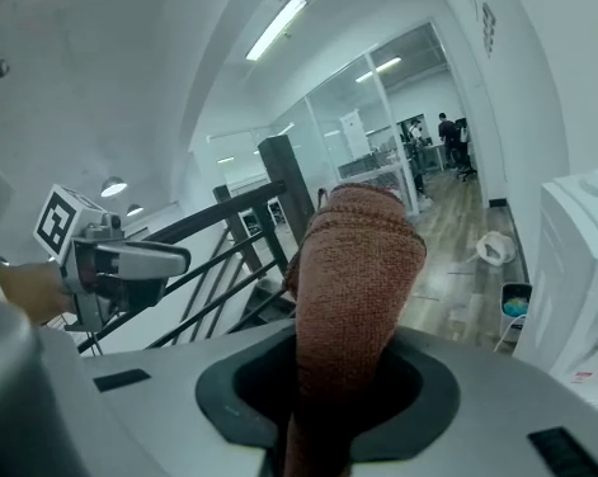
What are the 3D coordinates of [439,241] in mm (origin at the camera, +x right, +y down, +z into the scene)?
(1358, 49, 1563)

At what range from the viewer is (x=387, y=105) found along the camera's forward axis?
1990 mm

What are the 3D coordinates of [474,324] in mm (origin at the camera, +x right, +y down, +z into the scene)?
(922, 491, 739)

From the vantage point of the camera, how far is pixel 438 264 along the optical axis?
1313mm

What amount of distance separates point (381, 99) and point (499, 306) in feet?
8.542

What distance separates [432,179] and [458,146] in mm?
1215

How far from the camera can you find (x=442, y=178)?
353.0 cm

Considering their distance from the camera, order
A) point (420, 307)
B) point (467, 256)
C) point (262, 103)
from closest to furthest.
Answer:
1. point (420, 307)
2. point (467, 256)
3. point (262, 103)

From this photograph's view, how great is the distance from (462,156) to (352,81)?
8.445ft

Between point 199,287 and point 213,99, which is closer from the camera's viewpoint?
point 199,287

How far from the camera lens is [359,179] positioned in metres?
2.879

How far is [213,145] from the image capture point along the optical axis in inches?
129.17

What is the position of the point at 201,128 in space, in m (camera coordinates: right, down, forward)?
(-1.759, -1.862, 2.931)

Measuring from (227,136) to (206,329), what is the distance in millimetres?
3296

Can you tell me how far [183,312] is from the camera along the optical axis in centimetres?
191.0

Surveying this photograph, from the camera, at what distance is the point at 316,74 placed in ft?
7.817

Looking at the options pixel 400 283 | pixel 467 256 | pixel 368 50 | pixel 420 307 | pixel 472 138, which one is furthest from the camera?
pixel 368 50

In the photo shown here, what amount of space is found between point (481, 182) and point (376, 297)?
8.630 ft

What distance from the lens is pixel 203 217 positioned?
2.904 ft

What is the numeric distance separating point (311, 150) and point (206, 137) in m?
1.917

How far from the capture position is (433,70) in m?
2.749

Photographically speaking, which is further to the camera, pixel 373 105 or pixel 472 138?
pixel 373 105

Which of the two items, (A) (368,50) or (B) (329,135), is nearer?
(A) (368,50)
